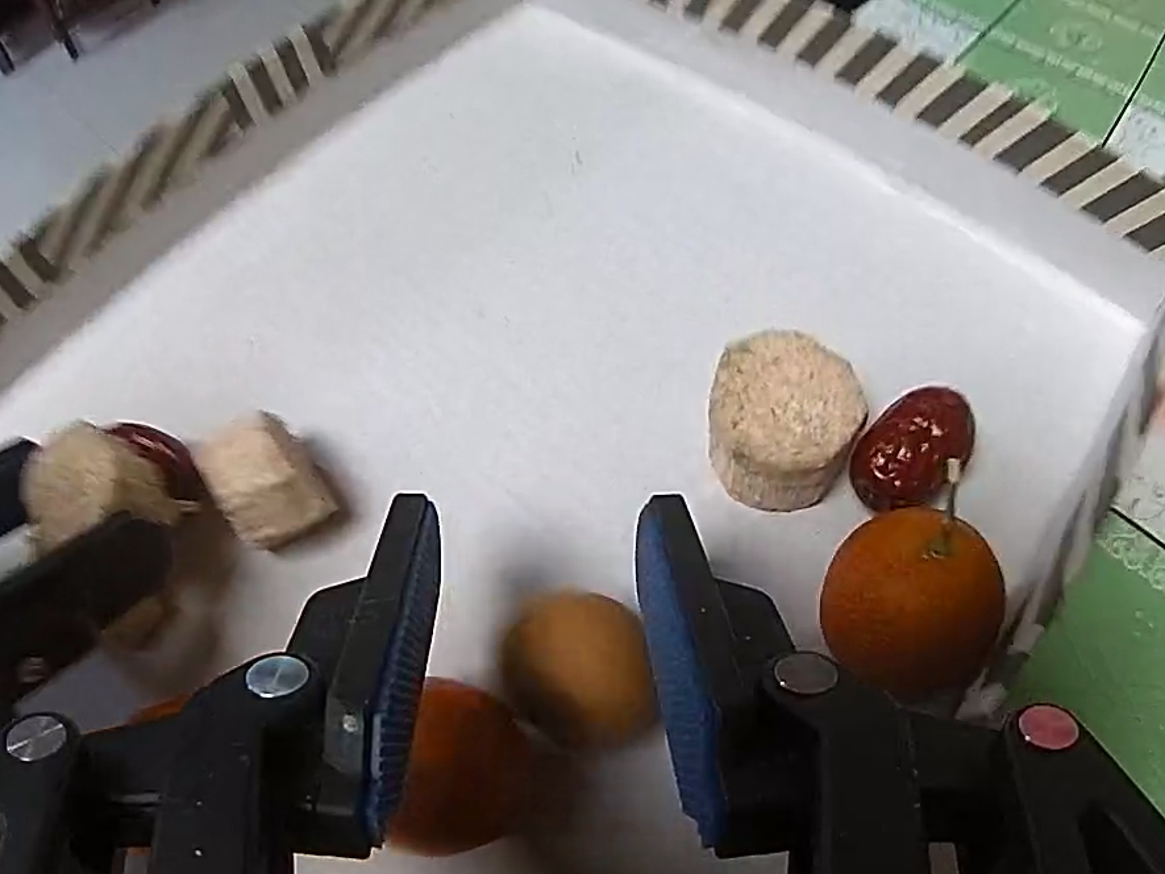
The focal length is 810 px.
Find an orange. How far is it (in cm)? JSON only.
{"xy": [912, 591], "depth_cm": 10.7}
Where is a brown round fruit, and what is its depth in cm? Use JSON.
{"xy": [578, 666], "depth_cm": 12.0}
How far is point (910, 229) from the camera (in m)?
0.18
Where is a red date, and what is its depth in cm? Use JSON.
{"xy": [912, 449], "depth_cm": 13.5}
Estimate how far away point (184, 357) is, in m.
0.20
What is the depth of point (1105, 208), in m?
0.14
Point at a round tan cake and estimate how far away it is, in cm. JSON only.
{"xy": [787, 420], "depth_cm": 14.0}
